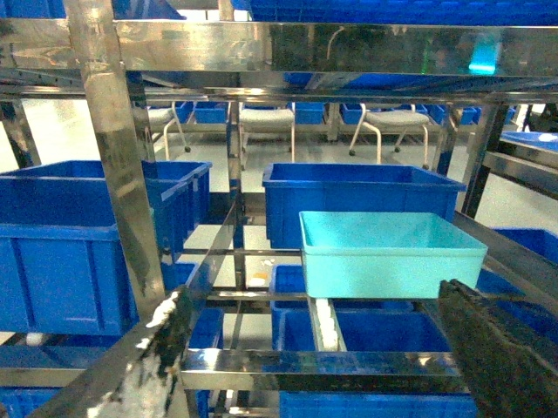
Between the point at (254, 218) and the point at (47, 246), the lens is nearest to the point at (47, 246).
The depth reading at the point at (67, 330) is 19 inches.
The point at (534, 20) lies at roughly 12 inches from the camera.
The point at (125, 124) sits 12 inches from the camera.
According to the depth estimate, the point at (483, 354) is 3 inches from the camera.
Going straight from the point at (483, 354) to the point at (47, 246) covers 20 inches.
